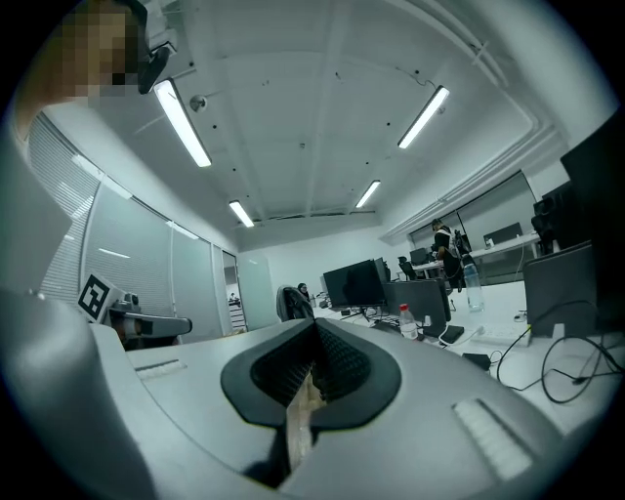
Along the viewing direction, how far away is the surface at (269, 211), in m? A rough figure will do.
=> 4.62
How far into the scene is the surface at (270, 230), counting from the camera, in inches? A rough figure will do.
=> 187
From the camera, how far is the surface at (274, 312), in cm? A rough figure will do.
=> 393
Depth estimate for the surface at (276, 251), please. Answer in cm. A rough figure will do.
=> 456
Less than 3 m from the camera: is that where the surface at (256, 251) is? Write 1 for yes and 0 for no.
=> 0
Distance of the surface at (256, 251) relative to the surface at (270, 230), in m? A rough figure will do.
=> 0.82
